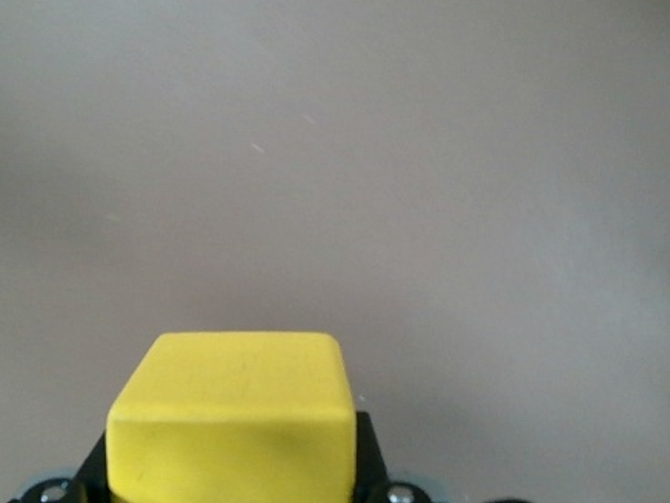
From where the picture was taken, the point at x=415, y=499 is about 116 mm away.
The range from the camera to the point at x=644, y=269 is 366 mm.
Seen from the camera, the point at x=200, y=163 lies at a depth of 337 mm.
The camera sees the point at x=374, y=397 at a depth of 370 mm.
